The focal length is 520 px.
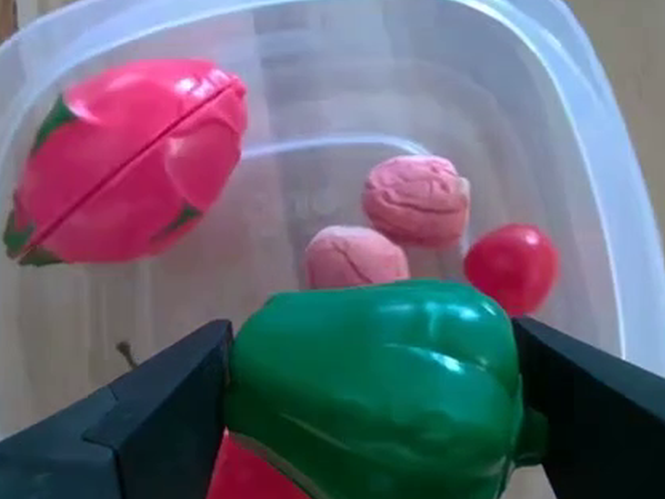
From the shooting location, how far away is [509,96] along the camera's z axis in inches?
6.61

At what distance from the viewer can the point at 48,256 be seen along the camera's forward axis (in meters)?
0.132

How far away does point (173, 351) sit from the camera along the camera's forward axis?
0.087m

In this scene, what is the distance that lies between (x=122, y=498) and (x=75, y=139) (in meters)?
0.093

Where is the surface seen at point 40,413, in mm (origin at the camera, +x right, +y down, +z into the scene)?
(-98, 55, 170)

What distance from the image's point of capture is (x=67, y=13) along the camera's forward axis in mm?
184

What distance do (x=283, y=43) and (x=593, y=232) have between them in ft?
0.387

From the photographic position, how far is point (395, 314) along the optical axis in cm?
8.9

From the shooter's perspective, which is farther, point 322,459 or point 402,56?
point 402,56

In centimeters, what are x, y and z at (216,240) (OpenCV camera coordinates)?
(-3.8, -0.3, 17.2)

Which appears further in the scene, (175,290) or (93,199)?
(175,290)

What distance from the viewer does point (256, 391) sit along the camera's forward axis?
0.300ft

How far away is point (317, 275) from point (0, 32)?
157 millimetres

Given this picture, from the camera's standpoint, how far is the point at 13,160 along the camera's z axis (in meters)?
0.177

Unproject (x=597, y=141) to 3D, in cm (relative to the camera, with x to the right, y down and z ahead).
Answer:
(8.3, -3.4, 16.4)

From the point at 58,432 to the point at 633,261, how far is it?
0.521 ft

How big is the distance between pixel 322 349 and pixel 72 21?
164 mm

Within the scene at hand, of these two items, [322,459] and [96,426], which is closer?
[96,426]

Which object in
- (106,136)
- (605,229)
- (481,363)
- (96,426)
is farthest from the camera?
(605,229)

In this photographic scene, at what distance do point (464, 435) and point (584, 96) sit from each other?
130 millimetres

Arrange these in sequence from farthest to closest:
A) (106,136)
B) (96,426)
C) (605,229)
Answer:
(605,229)
(106,136)
(96,426)

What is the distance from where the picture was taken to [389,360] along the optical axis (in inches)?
3.36

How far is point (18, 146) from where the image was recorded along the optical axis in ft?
0.584
